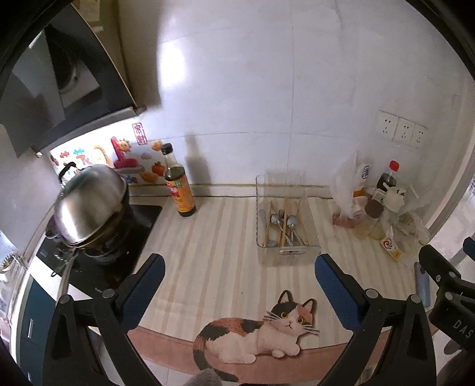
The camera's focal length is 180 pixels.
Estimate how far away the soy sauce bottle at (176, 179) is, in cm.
47.1
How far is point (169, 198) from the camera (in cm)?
60.2
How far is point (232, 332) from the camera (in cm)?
29.9
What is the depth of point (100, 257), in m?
0.39
